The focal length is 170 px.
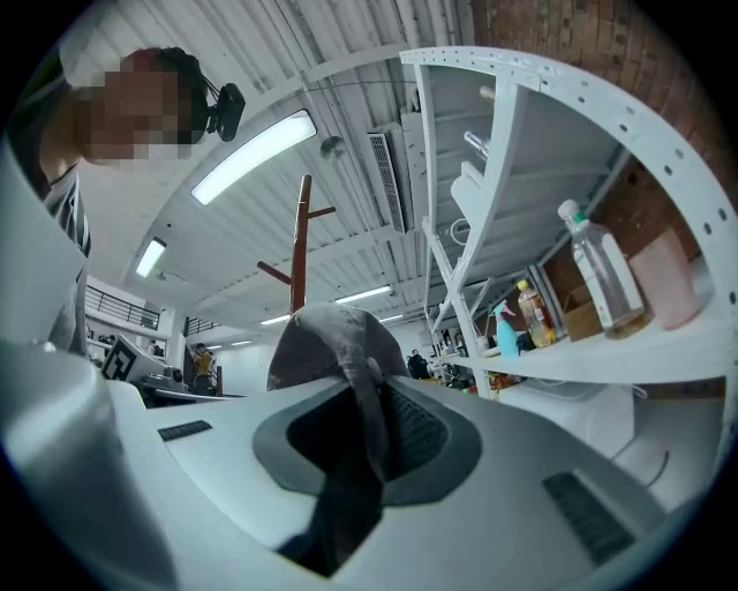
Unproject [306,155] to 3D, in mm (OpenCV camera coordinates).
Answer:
(-593, -1267, 1346)

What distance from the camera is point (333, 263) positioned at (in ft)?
10.061

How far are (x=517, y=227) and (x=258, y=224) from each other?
8.301 ft

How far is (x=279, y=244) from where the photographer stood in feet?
7.800

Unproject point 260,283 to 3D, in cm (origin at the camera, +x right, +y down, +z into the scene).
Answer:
(-200.1, -12.3, 289.0)

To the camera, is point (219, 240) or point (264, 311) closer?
point (219, 240)

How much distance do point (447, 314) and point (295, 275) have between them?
1.369 m

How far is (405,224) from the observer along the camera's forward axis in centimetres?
207.9

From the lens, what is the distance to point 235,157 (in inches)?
34.99

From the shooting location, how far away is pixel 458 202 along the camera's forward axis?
2.024 feet

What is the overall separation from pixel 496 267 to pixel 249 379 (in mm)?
6882

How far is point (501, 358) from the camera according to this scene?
0.528 metres

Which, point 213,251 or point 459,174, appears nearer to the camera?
point 459,174

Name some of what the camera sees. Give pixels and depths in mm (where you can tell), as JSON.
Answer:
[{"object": "cap", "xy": [328, 345]}, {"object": "coat stand", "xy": [303, 237], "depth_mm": 398}]

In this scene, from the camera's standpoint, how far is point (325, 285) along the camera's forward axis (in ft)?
12.304

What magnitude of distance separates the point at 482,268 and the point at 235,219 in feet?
8.454

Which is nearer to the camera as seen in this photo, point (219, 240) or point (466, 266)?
point (466, 266)

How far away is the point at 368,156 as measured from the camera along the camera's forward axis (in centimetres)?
148.2
